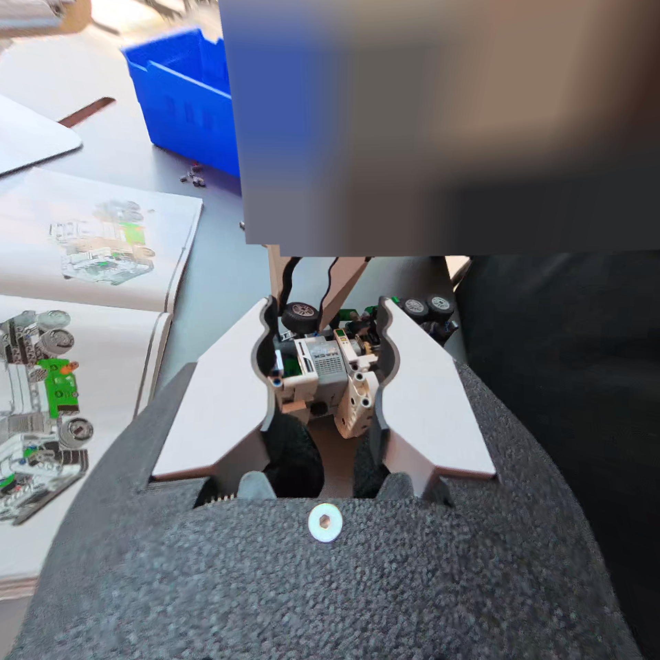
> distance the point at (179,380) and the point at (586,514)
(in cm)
Straight line: 29.3 cm.
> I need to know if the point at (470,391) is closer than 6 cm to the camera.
no
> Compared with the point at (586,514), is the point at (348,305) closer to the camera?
no
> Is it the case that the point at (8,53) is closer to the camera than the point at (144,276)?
no
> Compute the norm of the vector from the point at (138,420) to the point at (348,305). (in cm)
About 29.4 cm, straight-line.
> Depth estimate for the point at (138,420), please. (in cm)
Around 7.3 cm.
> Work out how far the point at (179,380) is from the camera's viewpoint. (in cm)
The depth is 8.5 cm.
